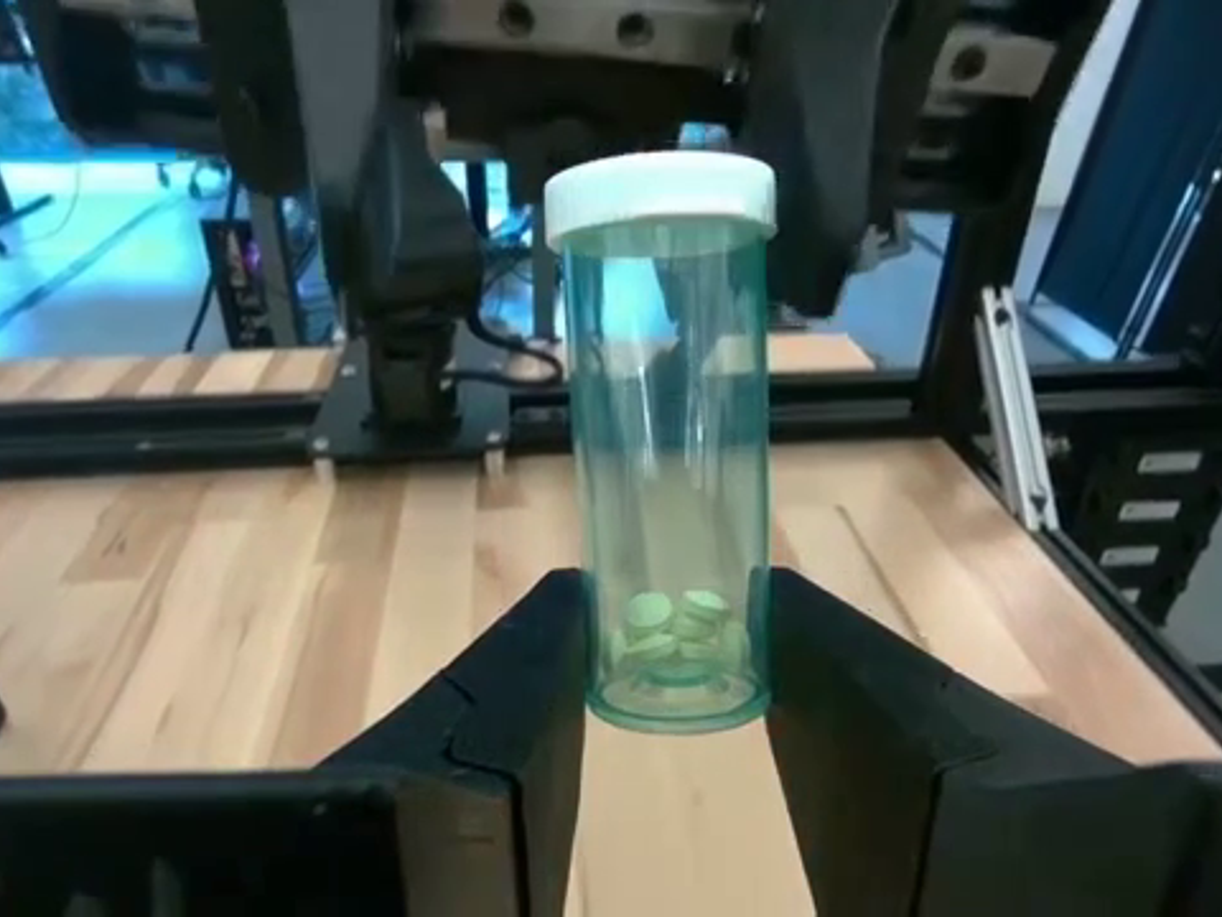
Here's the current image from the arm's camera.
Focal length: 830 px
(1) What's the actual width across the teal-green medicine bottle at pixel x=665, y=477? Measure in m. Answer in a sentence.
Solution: To fit around the teal-green medicine bottle at pixel x=665, y=477, the fingers should spread 0.023 m.
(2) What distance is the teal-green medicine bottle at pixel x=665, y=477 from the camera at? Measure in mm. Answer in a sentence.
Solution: The teal-green medicine bottle at pixel x=665, y=477 lies at roughly 94 mm from the camera.
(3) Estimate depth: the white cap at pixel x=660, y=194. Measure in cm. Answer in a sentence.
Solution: The camera sees the white cap at pixel x=660, y=194 at a depth of 8.7 cm.
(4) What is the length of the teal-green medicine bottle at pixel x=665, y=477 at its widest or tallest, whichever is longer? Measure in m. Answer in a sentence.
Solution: The object referred to as the teal-green medicine bottle at pixel x=665, y=477 is roughly 0.064 m long.
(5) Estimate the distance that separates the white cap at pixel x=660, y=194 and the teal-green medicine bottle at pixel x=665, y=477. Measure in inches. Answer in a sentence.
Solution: The direct distance between the white cap at pixel x=660, y=194 and the teal-green medicine bottle at pixel x=665, y=477 works out to 1.2 in.
